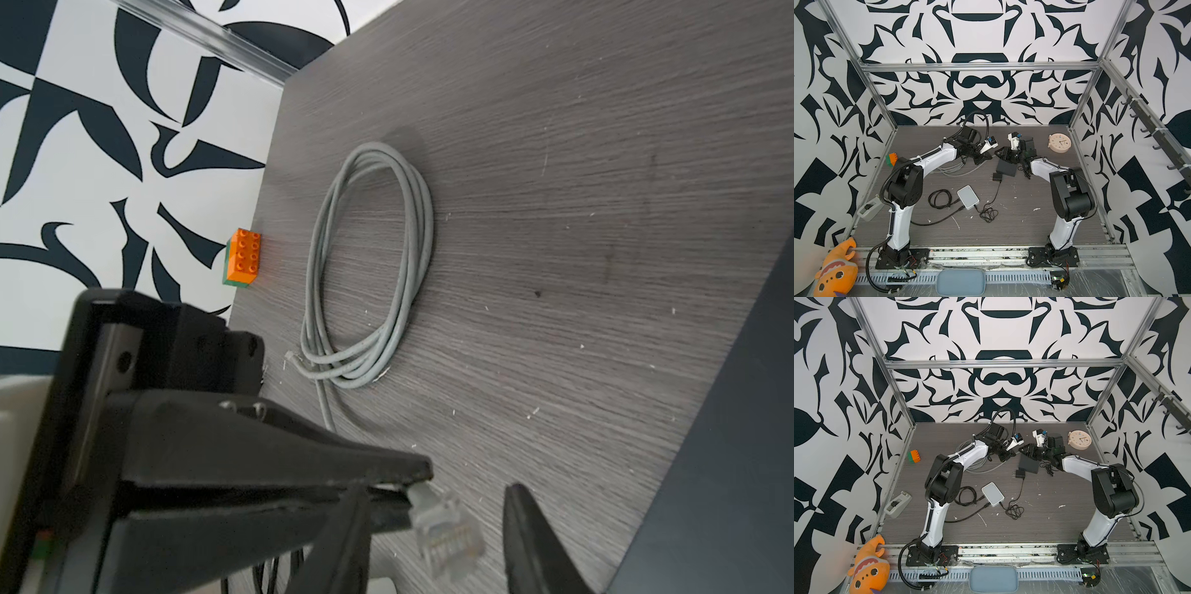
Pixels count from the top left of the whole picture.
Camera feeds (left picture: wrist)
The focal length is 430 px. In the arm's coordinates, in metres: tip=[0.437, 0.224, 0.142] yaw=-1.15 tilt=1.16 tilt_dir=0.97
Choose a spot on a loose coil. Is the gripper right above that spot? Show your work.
Loose coil: at (373, 263)
Where the gripper would land: (644, 487)
Offset right in the image: about -0.210 m
Offset up in the image: about 0.157 m
Image right, in the arm's axes = (cos(yaw), sin(yaw)) = (cos(-1.15), sin(-1.15)) = (0.408, -0.913)
Image up, in the arm's axes = (-sin(yaw), cos(yaw)) = (0.913, 0.408)
Move = offset right * image right + offset up * image up = -0.210 * (0.408, -0.913) + 0.157 * (0.913, 0.408) = (0.058, 0.256) m
New position = tip + move = (0.437, 0.224) + (0.058, 0.256) = (0.495, 0.480) m
Length of the move = sqrt(0.058^2 + 0.256^2) = 0.262 m
Lined up (within 0.02 m)? 0.262 >= 0.02, so no
